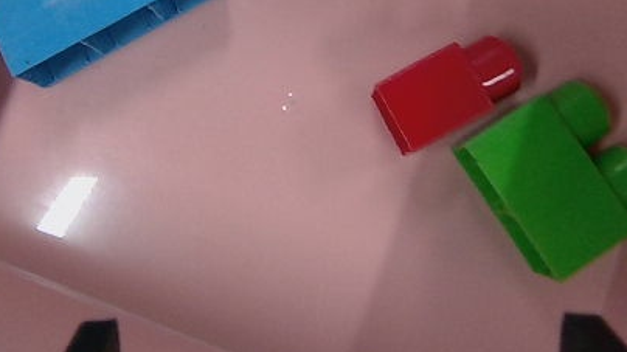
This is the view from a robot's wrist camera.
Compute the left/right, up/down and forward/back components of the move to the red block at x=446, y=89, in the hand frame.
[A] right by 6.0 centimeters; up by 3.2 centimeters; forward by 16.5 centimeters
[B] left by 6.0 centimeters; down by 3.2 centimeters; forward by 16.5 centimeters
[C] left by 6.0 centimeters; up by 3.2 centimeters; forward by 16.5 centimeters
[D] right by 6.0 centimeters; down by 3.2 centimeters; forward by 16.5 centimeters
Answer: A
